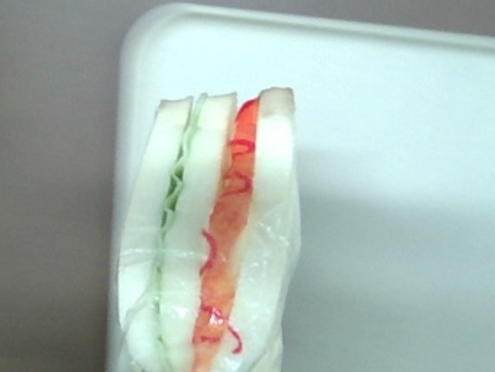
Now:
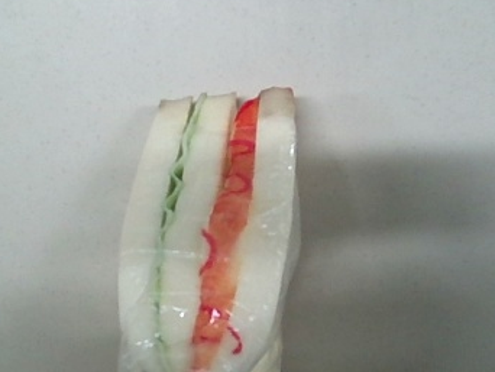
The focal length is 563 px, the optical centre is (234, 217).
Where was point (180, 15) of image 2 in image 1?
[377, 85]
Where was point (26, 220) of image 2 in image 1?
hidden
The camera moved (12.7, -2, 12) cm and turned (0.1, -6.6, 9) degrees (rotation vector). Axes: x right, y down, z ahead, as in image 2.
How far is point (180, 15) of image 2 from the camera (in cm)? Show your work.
In image 1: (377, 85)
Lens distortion: small
Without the rotation = (377, 85) rotated by (-0.1, 6.6, -9) degrees = (425, 55)
Disparity in x = 425 - 180 = 245 px
Pixels from centre = 425 - 234 = 191 px
Depth = (focal length * move right - pixels from centre * move ahead) / disparity = (563 * 12.7 - 191 * 12) / 245 = (7150.1 - 2292) / 245 = 4858.1 / 245 = 19.8 cm
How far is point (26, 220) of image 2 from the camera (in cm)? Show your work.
In image 1: hidden, so can't triangulate
Estimated depth: about 22.1 cm
